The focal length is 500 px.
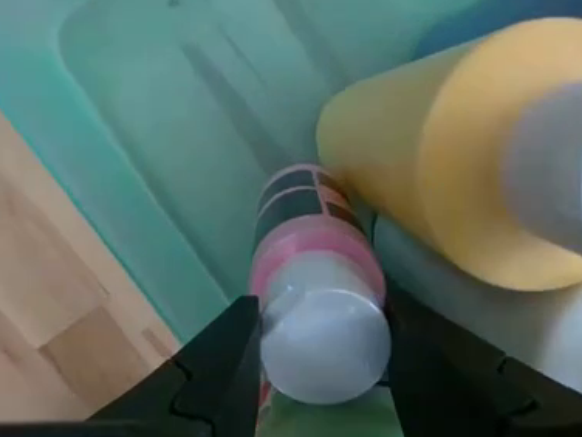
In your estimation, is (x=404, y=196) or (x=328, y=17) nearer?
(x=404, y=196)

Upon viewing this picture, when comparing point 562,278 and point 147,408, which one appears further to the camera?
point 562,278

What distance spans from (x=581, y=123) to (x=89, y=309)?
0.697ft

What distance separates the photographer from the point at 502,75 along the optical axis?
0.087m

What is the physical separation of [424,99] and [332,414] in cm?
6.5

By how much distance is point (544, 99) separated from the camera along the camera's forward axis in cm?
8.0

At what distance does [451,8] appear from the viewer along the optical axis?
0.217m

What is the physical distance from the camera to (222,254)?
227 millimetres

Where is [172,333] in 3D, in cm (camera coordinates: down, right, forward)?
(5.4, -5.5, 23.0)

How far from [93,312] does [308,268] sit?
0.523ft

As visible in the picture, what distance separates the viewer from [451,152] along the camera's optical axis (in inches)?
3.49

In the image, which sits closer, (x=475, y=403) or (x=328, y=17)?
(x=475, y=403)

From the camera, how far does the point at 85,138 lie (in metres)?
0.212

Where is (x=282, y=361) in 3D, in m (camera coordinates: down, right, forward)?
(0.027, -0.002, 0.095)

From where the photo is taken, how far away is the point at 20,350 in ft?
0.740

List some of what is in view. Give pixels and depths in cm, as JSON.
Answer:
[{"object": "green tray", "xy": [147, 103], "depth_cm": 21.3}, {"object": "crowding yellow bottle", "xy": [474, 157], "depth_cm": 8.7}]

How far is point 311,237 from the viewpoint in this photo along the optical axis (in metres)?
0.113
